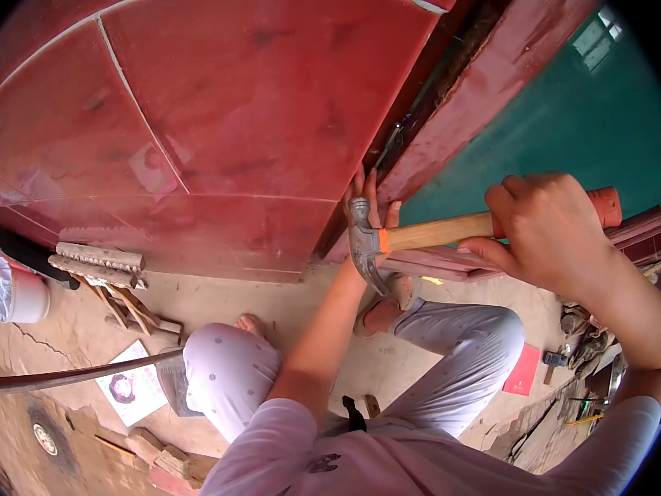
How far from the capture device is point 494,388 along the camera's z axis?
1.274 ft

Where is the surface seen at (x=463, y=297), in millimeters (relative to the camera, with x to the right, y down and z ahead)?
(546, 196, 922)

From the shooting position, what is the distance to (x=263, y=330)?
2.432ft

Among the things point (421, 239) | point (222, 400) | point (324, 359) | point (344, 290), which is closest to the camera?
point (421, 239)

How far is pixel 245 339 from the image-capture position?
1.089 feet

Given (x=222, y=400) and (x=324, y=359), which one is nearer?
(x=222, y=400)

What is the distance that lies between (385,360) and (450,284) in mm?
408

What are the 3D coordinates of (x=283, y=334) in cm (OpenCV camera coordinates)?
(-14.9, 27.8, 77.7)

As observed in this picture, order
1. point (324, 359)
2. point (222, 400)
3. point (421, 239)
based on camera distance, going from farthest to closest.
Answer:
point (324, 359)
point (222, 400)
point (421, 239)

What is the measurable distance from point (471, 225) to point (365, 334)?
67.8cm

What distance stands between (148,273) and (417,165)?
909 mm

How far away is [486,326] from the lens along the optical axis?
1.510 feet

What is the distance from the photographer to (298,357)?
34.9 cm

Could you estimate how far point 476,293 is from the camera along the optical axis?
0.950 meters

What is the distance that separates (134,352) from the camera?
62.4 cm

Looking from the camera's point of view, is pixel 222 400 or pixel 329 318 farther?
pixel 329 318

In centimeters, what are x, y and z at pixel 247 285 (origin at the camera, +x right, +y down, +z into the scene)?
(-26.6, 12.0, 77.6)

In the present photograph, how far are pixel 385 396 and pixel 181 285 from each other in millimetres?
786

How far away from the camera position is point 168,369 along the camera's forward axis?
0.573m

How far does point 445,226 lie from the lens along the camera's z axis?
21.1 centimetres

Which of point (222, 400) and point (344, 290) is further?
point (344, 290)

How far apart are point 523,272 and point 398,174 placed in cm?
19.1

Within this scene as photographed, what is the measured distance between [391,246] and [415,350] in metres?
0.729
